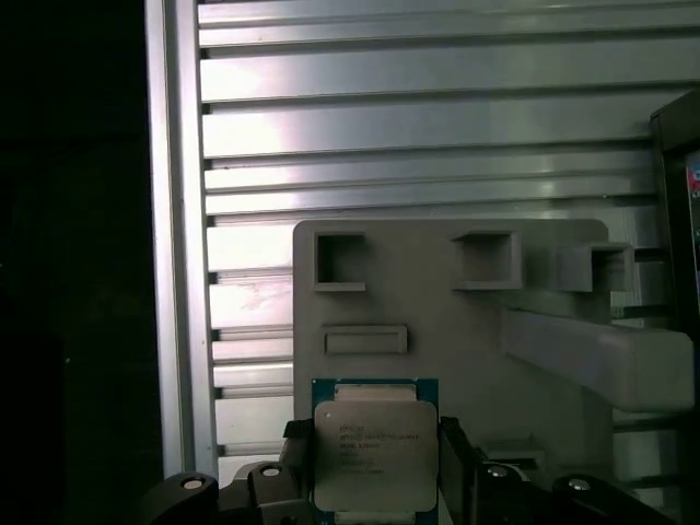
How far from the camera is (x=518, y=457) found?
270 millimetres

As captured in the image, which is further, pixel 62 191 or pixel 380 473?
pixel 62 191

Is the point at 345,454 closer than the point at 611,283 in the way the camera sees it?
Yes

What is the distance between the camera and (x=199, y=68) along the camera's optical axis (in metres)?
0.31

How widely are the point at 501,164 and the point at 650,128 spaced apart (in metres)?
0.11

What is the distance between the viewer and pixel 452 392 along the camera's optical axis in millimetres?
294

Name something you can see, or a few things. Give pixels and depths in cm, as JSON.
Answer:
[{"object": "cpu", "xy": [374, 453], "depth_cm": 14.8}]

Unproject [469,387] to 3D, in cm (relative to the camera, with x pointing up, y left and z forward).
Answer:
(-8.2, -8.3, 29.5)

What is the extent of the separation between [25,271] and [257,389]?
1135 millimetres

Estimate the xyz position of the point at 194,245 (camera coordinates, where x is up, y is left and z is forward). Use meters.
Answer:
(0.015, 0.107, 0.302)

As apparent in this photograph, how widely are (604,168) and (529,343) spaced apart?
0.479 ft

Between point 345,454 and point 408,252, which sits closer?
point 345,454

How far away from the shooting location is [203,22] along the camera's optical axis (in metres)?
0.31

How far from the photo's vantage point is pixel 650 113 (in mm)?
306

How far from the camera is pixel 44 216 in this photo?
1126 mm

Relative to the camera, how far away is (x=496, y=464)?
11.6cm

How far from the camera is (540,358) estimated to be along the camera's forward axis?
242 millimetres

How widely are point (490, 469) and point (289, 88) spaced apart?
27.4 centimetres
